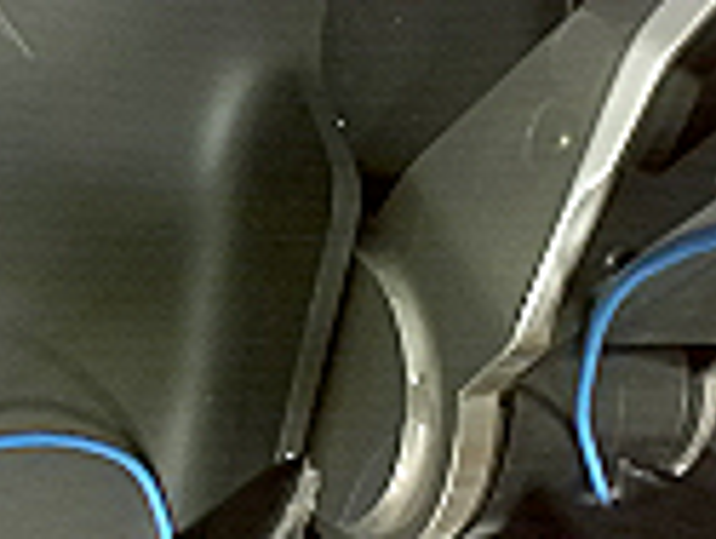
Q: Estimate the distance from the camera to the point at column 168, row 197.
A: 18.3cm
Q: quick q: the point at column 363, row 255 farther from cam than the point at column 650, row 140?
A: yes
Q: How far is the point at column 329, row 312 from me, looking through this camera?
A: 17.7cm
